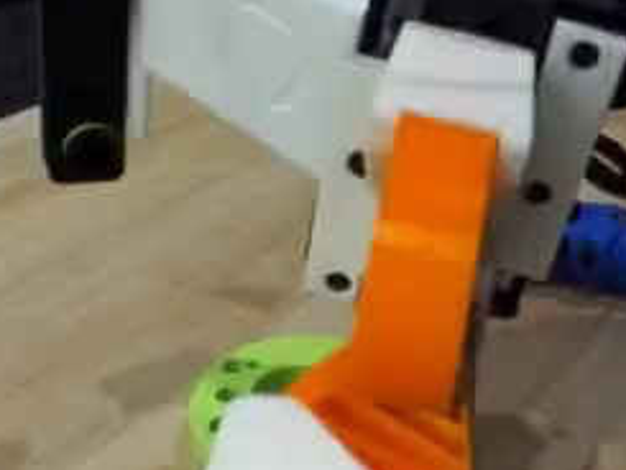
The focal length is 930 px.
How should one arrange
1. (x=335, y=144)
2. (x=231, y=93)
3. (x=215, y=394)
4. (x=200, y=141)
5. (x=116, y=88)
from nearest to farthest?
(x=335, y=144) → (x=231, y=93) → (x=116, y=88) → (x=215, y=394) → (x=200, y=141)

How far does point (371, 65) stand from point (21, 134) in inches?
18.57

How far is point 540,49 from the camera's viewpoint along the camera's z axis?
22.2 cm

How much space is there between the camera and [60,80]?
12.46 inches

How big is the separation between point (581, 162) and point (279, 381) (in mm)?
218

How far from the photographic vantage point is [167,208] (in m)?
0.582

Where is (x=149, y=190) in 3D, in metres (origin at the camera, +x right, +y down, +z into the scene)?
(-0.098, -0.027, 0.602)

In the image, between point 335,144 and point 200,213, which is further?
point 200,213

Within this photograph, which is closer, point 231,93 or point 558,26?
point 558,26

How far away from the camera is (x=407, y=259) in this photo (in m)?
0.160

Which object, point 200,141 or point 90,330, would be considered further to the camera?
point 200,141

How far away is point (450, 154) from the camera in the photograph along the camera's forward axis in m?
0.171

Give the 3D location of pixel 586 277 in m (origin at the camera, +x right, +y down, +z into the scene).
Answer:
(0.144, 0.022, 0.477)

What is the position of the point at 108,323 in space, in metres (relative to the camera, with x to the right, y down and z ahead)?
(-0.099, 0.044, 0.484)

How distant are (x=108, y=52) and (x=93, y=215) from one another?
0.276m

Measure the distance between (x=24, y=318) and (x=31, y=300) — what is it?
0.015 m

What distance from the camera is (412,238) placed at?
163 mm

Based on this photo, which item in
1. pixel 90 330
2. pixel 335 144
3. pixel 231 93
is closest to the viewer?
pixel 335 144

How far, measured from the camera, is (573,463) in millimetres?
379

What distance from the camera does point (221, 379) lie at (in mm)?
410

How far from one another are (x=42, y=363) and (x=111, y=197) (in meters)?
0.158

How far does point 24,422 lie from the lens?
0.424m

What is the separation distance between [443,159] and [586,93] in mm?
70
